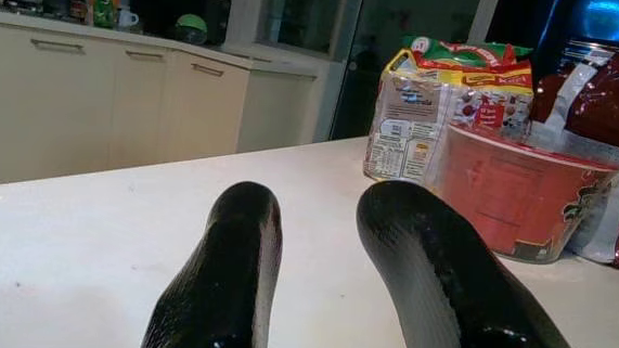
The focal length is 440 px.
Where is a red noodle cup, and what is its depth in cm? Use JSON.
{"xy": [525, 196], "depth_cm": 31.3}
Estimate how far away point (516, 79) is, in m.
0.421
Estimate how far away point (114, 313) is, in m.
0.176
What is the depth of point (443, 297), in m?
0.066
